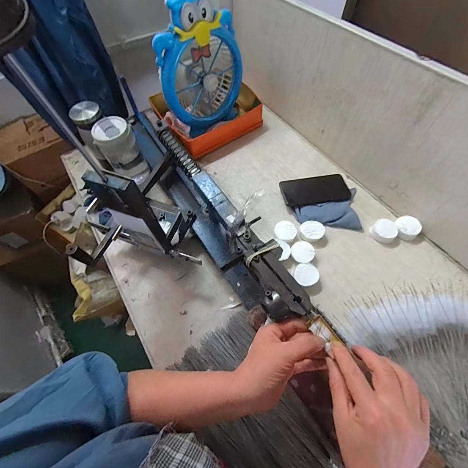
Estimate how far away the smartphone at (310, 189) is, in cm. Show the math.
Opposite edges: (282, 195), (347, 186)
Actual span across the line of sight: about 15.9 cm
Apparent span = sqrt((347 - 282)^2 + (195 - 186)^2) = 66 px
Focal length: about 240 px
Depth = focal length * actual span / apparent span = 240 * 15.9 / 66 = 57.8 cm
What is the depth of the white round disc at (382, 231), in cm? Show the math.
Opposite edges: (369, 231), (398, 231)
Actual span across the line of sight: about 6.2 cm
Apparent span = 398 - 369 = 29 px
Depth = focal length * actual span / apparent span = 240 * 6.2 / 29 = 51.3 cm
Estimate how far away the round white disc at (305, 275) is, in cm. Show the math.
Opposite edges: (292, 275), (319, 275)
Actual span across the line of sight: about 5.6 cm
Apparent span = 319 - 292 = 27 px
Depth = focal length * actual span / apparent span = 240 * 5.6 / 27 = 49.8 cm
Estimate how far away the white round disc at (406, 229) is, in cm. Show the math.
Opposite edges: (395, 225), (422, 225)
Actual span across the line of sight: about 5.7 cm
Apparent span = 422 - 395 = 27 px
Depth = focal length * actual span / apparent span = 240 * 5.7 / 27 = 50.7 cm
